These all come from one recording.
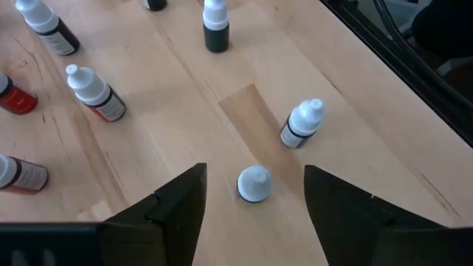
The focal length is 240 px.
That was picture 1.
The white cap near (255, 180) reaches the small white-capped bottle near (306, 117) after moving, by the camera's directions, 2.8 cm right, 3.0 cm up and 1.6 cm forward.
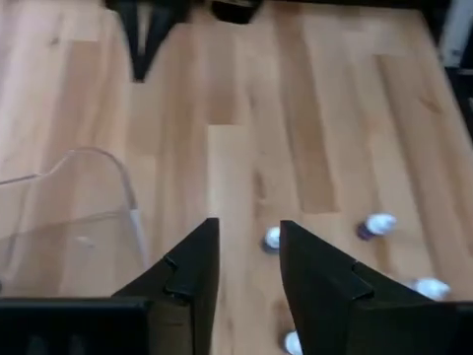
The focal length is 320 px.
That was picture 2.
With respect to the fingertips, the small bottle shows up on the right side of the frame.
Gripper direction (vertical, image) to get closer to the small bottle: down.
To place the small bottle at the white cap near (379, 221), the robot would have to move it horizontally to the right in the image.
